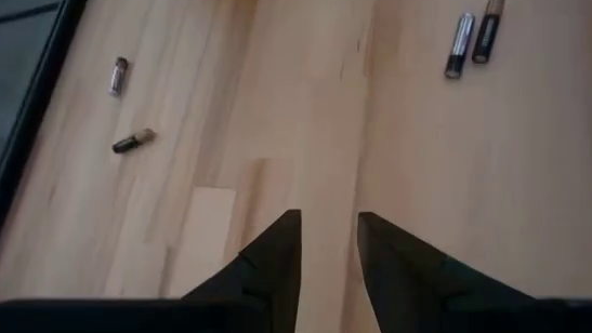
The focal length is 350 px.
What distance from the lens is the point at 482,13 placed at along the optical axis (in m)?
0.233

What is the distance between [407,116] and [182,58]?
22.6 centimetres

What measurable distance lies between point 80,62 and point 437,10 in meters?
0.395

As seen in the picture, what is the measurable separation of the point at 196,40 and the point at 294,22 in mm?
106

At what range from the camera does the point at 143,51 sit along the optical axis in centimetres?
37.0

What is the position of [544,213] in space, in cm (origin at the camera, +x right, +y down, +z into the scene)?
(13.3, 2.5, 18.6)

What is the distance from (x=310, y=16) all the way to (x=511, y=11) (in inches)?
5.76

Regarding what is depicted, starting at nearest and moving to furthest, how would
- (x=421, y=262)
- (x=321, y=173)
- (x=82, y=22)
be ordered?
(x=421, y=262)
(x=321, y=173)
(x=82, y=22)

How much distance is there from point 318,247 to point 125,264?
0.173m

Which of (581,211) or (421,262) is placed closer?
(421,262)

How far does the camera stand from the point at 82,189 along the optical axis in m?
0.343

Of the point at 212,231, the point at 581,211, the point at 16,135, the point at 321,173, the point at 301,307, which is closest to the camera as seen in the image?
the point at 581,211

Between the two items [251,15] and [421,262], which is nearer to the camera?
[421,262]

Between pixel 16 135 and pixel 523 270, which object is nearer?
pixel 523 270

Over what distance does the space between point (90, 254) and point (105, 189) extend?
0.060m

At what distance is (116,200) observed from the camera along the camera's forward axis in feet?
1.048

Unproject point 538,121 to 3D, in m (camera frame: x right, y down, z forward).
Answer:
(0.139, -0.026, 0.200)

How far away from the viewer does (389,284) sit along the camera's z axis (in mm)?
80

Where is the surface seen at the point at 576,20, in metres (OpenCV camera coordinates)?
(0.168, -0.088, 0.208)

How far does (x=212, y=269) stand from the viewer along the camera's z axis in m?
0.257

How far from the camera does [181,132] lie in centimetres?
31.1

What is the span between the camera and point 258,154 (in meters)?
0.271

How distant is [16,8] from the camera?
2.501 meters
